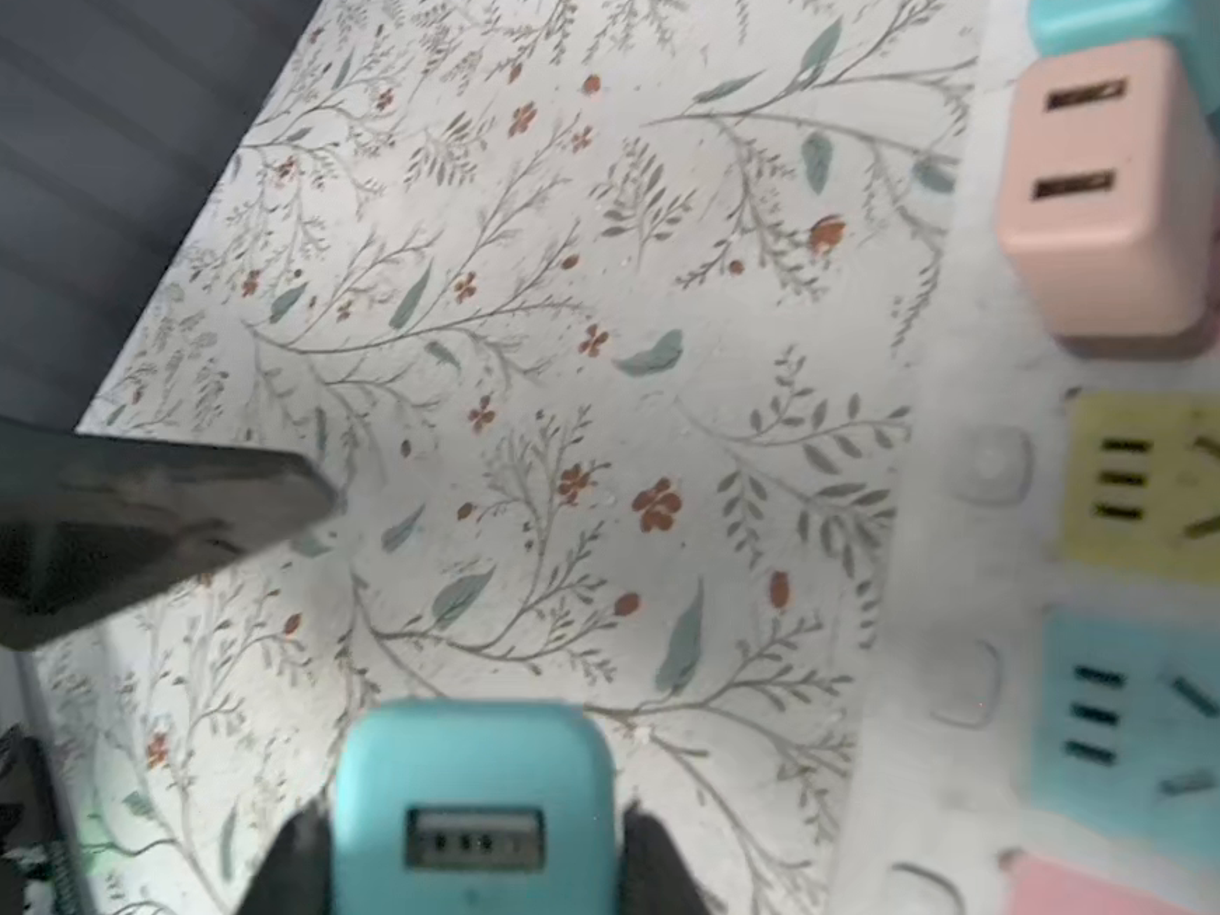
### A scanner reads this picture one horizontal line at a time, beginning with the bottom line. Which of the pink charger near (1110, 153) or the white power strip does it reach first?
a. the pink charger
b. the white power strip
b. the white power strip

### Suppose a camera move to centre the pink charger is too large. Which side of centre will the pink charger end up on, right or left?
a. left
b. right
a. left

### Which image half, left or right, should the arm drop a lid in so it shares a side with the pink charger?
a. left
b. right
b. right

